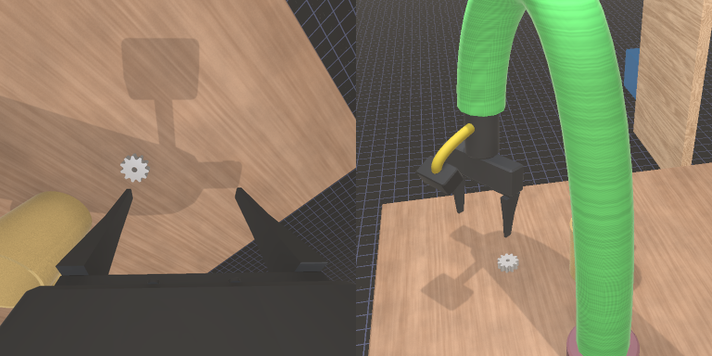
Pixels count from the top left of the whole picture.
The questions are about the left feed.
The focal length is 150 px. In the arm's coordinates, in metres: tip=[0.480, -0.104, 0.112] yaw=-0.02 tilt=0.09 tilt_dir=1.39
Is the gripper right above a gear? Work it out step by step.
Gear: pixel (133, 171)
Spot straight below the gripper: (181, 171)
Error right in the image: about -0.055 m
Error up in the image: about 0.005 m
Image right, in the arm's axes = (cos(yaw), sin(yaw)) = (cos(-0.02), sin(-0.02)) = (1.000, -0.020)
Image up, in the arm's axes = (-sin(yaw), cos(yaw)) = (0.020, 1.000)
Move = error right * image right + error up * image up = -0.055 * (1.000, -0.020) + 0.005 * (0.020, 1.000) = (-0.055, 0.006) m
New position = tip + move = (0.480, -0.104) + (-0.055, 0.006) = (0.425, -0.098) m
Length of the move = sqrt((-0.055)^2 + 0.006^2) = 0.055 m
Lined up (within 0.02 m)? 0.055 >= 0.02, so no
